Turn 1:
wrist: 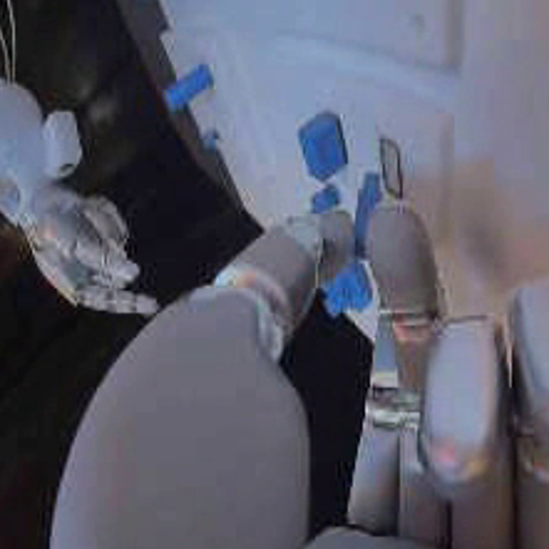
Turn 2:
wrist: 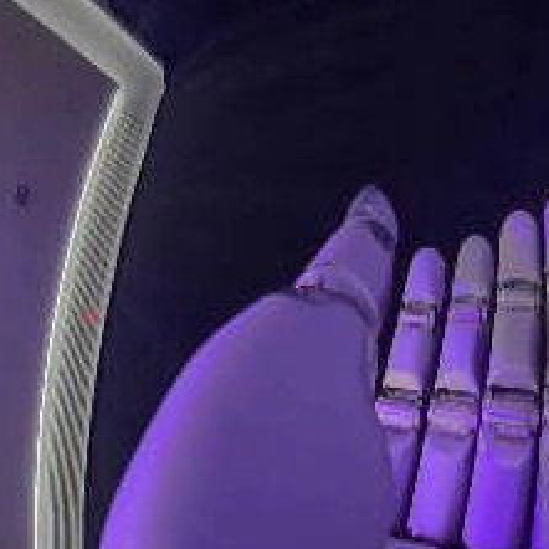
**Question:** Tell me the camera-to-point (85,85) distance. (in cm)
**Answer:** 143.9

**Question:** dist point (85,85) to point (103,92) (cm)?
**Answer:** 9.1

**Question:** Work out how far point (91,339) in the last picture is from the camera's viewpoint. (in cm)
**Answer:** 131.4

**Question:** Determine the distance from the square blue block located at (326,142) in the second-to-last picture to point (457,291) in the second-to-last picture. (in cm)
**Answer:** 8.4

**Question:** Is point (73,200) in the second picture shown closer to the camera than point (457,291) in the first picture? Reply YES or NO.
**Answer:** NO

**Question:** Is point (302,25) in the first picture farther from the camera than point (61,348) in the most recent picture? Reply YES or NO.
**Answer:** NO

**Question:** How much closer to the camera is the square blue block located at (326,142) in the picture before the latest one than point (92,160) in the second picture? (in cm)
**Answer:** 130.3

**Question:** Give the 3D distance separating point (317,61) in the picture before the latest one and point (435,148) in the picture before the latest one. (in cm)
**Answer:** 6.8

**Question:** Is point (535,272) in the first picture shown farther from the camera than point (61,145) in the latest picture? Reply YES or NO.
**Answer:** NO

